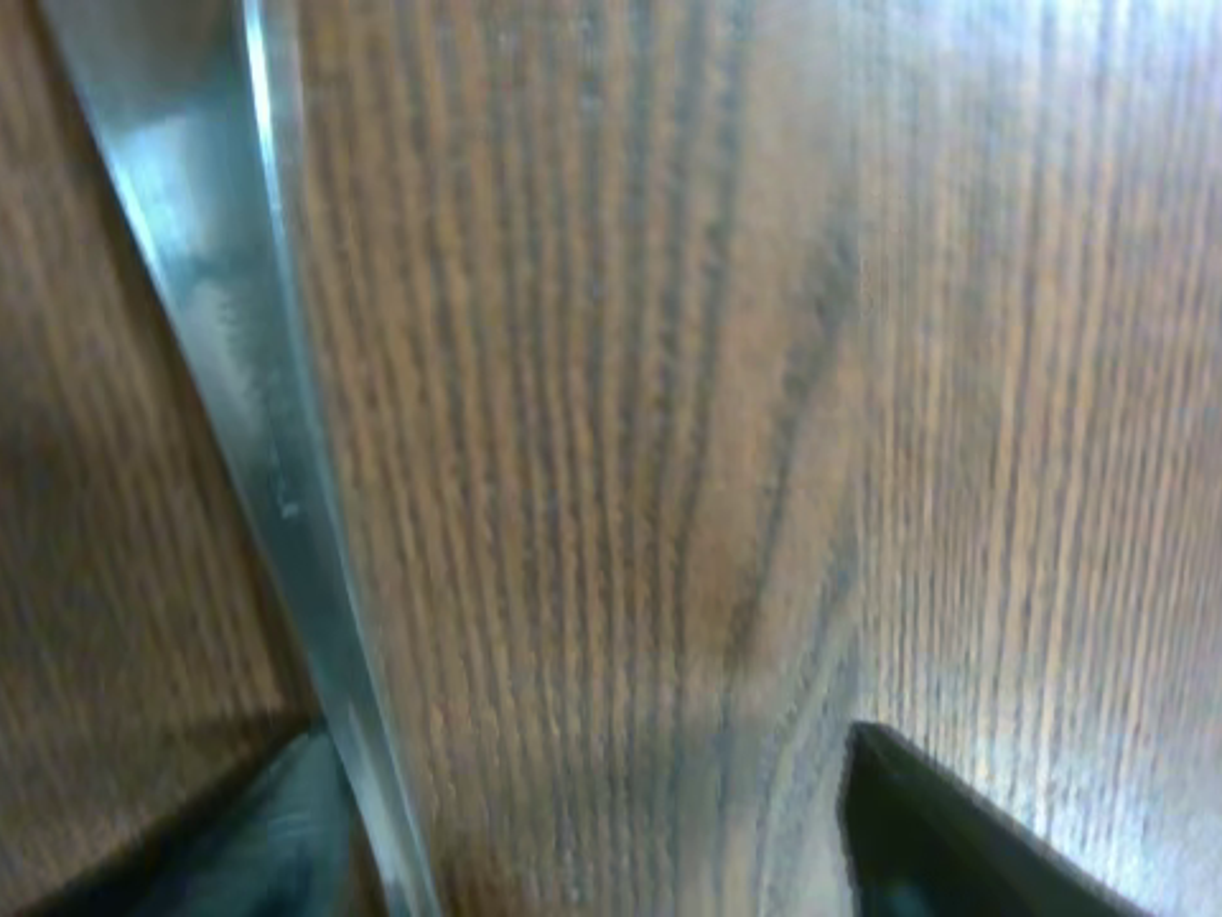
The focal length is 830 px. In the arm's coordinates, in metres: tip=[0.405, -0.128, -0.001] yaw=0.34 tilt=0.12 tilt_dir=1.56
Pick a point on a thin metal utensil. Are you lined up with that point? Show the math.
Thin metal utensil: pixel (176, 62)
Spot straight below the gripper: (582, 718)
Error right in the picture ≈ -0.038 m
Error up in the picture ≈ 0.074 m
Picture right, in the arm's axes = (cos(yaw), sin(yaw)) = (cos(0.34), sin(0.34)) = (0.943, 0.333)
Picture up, in the arm's axes = (-sin(yaw), cos(yaw)) = (-0.333, 0.943)
Move = error right · picture right + error up · picture up = -0.038 · (0.943, 0.333) + 0.074 · (-0.333, 0.943) = (-0.060, 0.057) m
Goal = tip + move = (0.405, -0.128) + (-0.060, 0.057) = (0.345, -0.071) m
Length of the move = √((-0.060)² + 0.057²) = 0.083 m
Lined up (within 0.02 m)? 0.083 ≥ 0.02, so no
